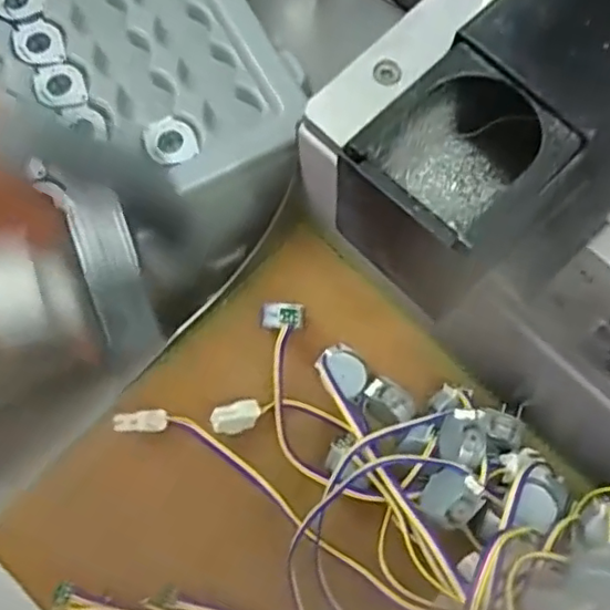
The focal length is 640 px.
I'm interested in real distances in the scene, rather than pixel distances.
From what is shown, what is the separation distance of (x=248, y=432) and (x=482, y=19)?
229 mm

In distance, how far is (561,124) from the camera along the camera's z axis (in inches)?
7.54

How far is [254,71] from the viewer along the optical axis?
0.341 m

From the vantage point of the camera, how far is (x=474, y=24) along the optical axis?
0.201 m

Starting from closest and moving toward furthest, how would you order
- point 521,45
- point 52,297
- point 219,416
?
1. point 52,297
2. point 521,45
3. point 219,416

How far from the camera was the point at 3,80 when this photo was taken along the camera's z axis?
0.358 m

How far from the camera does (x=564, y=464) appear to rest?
32.2 centimetres

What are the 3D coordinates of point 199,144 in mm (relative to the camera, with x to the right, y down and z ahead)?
(-53, -81, 335)

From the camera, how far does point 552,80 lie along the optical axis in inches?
7.67

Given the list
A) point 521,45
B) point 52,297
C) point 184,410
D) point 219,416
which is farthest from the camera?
point 184,410

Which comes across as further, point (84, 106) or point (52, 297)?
point (84, 106)

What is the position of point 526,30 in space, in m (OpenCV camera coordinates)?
(0.069, -0.084, 0.199)

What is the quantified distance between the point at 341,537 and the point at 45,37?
1.016 ft

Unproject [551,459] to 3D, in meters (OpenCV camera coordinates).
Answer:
(0.128, 0.081, 0.322)

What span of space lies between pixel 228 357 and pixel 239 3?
18.9 cm

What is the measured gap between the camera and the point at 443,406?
1.049 ft

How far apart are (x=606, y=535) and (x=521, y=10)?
211mm

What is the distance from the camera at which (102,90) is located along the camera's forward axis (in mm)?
347

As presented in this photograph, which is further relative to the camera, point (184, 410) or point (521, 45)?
point (184, 410)

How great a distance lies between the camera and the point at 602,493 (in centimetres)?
28.6

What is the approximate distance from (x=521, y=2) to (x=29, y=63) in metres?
0.266

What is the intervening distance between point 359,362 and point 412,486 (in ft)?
0.229
